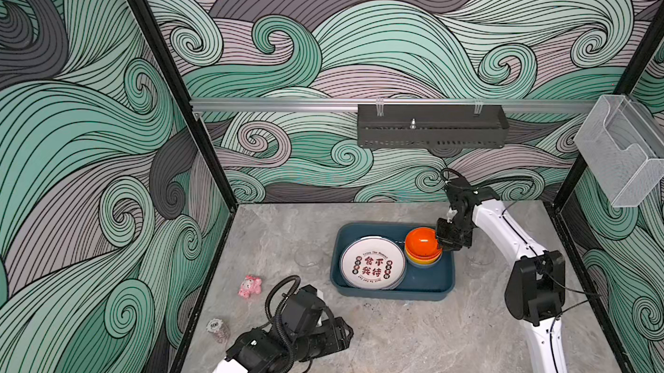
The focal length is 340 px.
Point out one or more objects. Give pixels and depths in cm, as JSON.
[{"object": "white plate red circle characters", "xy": [374, 263], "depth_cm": 104.4}, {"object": "blue bowl", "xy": [413, 263], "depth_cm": 102.7}, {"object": "yellow bowl", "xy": [418, 263], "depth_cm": 102.4}, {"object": "clear drinking glass", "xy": [309, 261], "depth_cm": 104.6}, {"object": "teal plastic bin", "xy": [369, 259], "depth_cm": 105.5}, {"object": "small pink toy", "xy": [251, 284], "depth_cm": 98.5}]
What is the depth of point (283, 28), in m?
0.845
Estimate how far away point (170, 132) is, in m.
0.932
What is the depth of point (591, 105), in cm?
94.6
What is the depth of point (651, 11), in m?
0.818
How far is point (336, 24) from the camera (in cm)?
84.3
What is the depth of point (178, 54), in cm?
88.7
